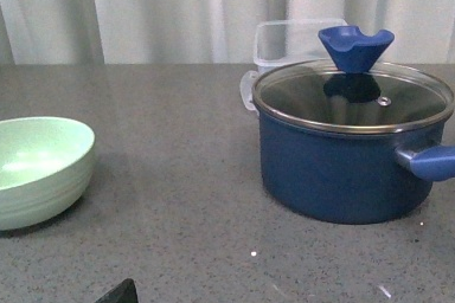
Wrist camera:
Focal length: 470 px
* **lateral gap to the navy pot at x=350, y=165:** right 3.9cm
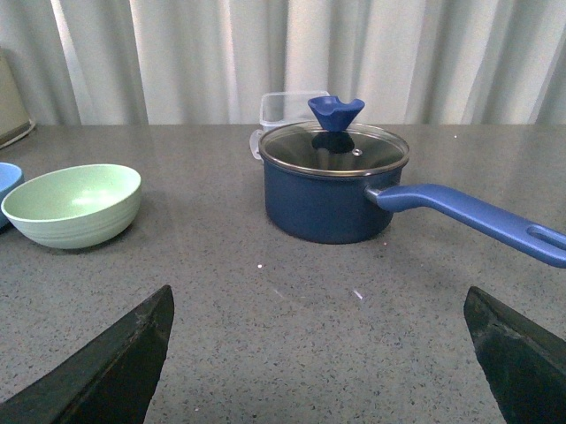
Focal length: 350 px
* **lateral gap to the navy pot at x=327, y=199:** right 3.5cm
